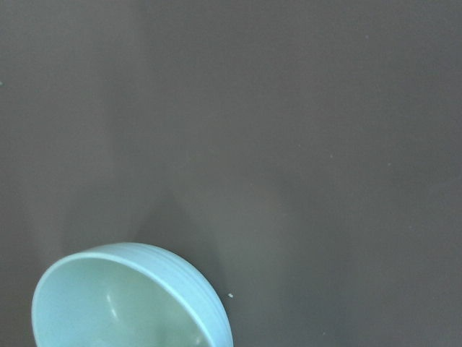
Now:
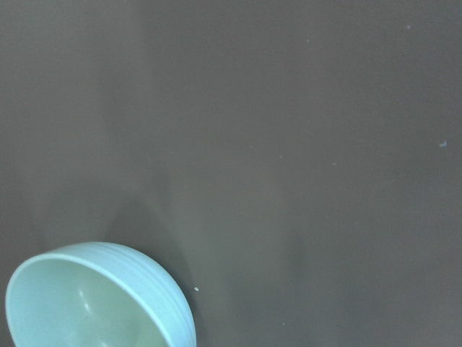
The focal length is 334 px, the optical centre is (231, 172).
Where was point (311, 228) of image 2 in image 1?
[361, 229]
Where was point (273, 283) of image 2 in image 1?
[317, 288]
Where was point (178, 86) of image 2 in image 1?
[222, 80]
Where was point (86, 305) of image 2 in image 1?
[112, 311]
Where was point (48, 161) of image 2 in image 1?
[77, 159]
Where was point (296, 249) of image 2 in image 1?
[343, 252]
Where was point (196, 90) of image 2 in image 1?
[241, 84]
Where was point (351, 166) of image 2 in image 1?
[409, 163]
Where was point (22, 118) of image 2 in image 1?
[51, 114]
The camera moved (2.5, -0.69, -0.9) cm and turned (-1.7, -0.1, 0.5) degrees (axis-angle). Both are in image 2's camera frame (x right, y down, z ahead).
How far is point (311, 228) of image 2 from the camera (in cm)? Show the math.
In image 1: (361, 229)
Lens distortion: small
With the camera's turn undone = (361, 229) rotated by (1.7, 0.1, -0.5) degrees = (362, 218)
Shift in x = 362 - 311 = 51 px
Pixels from centre = 362 - 231 = 131 px
Depth = (focal length · move right - pixels from centre · move ahead) / shift = (334 · 2.5 - 131 · (-0.9)) / 51 = (835 - (-117.9)) / 51 = 952.9 / 51 = 18.7 cm
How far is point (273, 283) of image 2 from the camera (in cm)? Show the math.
In image 1: (317, 288)
Lens distortion: small
With the camera's turn undone = (317, 288) rotated by (1.7, 0.1, -0.5) degrees = (318, 276)
Shift in x = 318 - 273 = 45 px
Pixels from centre = 318 - 231 = 87 px
Depth = (focal length · move right - pixels from centre · move ahead) / shift = (334 · 2.5 - 87 · (-0.9)) / 45 = (835 - (-78.3)) / 45 = 913.3 / 45 = 20.3 cm
